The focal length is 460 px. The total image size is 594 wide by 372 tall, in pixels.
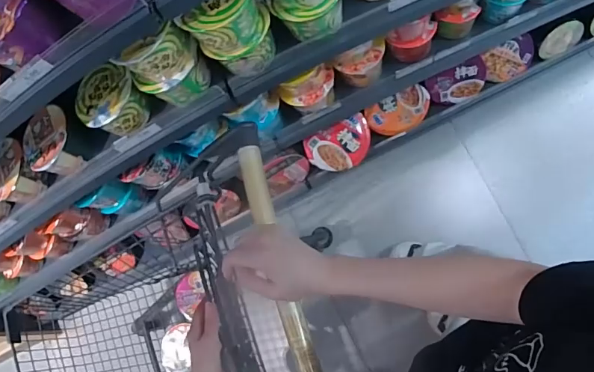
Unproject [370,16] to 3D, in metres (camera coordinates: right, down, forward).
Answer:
(0.129, -0.310, 0.798)

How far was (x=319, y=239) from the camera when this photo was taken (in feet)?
4.411

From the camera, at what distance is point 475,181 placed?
141.0cm

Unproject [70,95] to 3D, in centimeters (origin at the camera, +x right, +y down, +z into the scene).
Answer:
(-44.7, -16.1, 79.9)

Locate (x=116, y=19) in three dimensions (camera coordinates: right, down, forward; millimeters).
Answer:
(-260, -219, 576)

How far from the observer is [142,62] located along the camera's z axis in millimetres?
685

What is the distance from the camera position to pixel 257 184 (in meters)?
0.532

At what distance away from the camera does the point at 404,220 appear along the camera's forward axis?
141.7 centimetres

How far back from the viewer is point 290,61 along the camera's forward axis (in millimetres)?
853

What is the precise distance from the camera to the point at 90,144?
863mm

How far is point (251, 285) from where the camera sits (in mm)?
466

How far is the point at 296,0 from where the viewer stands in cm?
69.8
